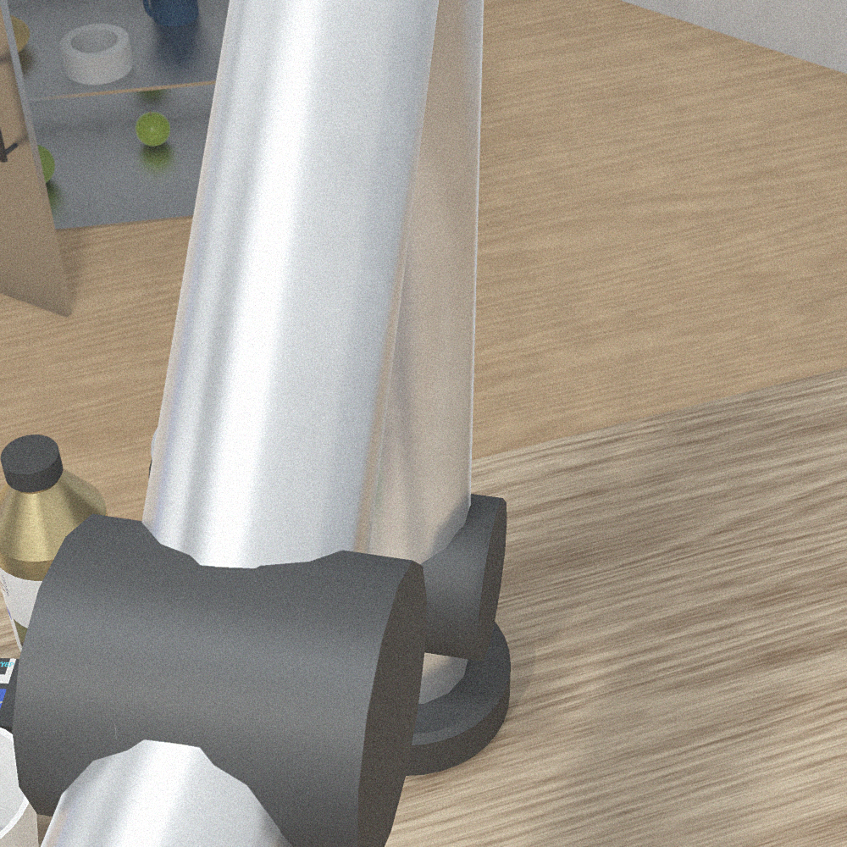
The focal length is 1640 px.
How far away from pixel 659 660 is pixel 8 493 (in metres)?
0.374

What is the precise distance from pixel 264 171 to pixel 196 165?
2533 mm

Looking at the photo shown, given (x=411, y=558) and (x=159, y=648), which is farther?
(x=411, y=558)

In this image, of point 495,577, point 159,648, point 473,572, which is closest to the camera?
point 159,648

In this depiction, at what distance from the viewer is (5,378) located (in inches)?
99.85

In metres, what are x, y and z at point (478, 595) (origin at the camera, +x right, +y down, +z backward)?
(0.027, 0.084, -0.801)

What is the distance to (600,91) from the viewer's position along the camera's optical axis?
3112 millimetres

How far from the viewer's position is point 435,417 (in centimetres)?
75.6

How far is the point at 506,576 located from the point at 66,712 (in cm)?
58.5

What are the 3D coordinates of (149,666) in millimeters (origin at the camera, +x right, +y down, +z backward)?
(-70, 62, -418)

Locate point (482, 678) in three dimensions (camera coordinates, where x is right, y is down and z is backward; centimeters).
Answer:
(3.2, 13.8, -88.7)

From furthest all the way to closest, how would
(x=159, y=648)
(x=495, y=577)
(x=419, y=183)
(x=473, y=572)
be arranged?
1. (x=495, y=577)
2. (x=473, y=572)
3. (x=419, y=183)
4. (x=159, y=648)

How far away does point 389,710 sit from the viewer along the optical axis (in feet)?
1.440

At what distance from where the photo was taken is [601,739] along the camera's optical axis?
0.899m

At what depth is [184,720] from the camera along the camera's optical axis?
0.415 m

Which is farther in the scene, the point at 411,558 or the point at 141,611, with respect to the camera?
the point at 411,558

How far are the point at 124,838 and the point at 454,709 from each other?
18.84 inches

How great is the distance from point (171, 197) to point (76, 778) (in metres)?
2.517

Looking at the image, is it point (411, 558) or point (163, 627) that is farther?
point (411, 558)

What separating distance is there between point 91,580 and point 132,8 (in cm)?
256.1

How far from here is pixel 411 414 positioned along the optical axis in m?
0.750

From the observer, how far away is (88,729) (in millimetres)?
420

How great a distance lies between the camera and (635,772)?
88.3 centimetres
